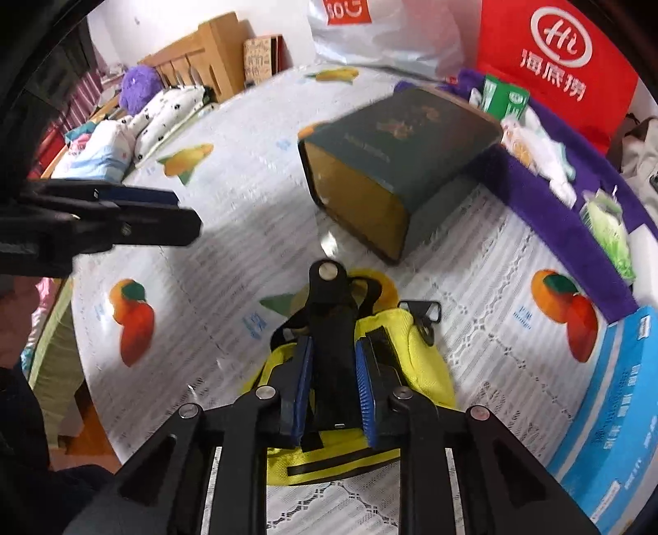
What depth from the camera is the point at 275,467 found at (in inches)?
3.56

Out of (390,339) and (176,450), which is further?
(390,339)

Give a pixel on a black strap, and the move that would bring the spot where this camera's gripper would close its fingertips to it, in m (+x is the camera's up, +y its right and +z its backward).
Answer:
[331,325], offset (0.014, -0.002, 0.008)

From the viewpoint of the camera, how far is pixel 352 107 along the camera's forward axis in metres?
0.235

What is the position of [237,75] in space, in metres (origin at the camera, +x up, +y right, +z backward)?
(0.678, -0.320, -0.589)

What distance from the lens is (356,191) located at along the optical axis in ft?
0.402

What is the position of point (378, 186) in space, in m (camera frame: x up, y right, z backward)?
(0.041, 0.020, -0.106)

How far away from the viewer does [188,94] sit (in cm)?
75.1

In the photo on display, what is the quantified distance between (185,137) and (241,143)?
0.116 meters

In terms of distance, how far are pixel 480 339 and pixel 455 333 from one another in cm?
1.7

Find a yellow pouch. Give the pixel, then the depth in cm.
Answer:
(415, 342), 10.8 cm

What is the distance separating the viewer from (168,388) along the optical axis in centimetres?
13.2

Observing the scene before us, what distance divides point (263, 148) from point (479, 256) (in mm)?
213

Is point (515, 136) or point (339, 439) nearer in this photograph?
point (339, 439)

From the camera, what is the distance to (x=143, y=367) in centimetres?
13.9

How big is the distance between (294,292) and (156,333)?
110mm

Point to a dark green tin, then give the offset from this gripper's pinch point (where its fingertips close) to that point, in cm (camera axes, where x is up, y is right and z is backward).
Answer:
(395,144), offset (10.4, 3.0, 1.8)

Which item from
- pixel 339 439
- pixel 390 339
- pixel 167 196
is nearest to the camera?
pixel 339 439

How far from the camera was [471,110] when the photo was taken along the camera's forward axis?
4.96 inches

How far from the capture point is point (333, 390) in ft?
0.347
